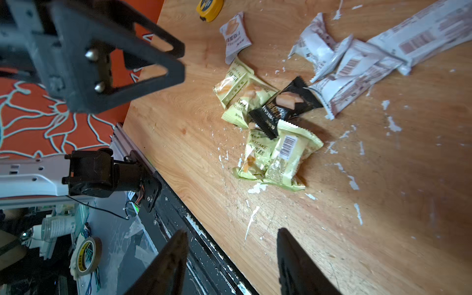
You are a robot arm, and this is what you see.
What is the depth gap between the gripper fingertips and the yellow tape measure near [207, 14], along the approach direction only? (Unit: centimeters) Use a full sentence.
Ignoring sideways offset, the yellow tape measure near [207, 14] is ahead of the fingertips along the gripper's axis by 37.5 centimeters.
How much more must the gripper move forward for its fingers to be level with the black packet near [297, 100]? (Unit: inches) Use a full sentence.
The forward distance from the fingertips along the gripper's pointing direction to the black packet near [297, 100] is 5.7 inches.
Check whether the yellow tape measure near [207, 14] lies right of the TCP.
no
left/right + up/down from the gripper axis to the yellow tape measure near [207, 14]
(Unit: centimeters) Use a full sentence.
The in-plane displacement from the gripper axis to the yellow tape measure near [207, 14] amounts to 5.5 centimeters to the left and 16.1 centimeters up.
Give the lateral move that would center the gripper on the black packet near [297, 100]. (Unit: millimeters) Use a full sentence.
The side offset from the fingertips to the black packet near [297, 100] works out to 81 millimeters to the right.
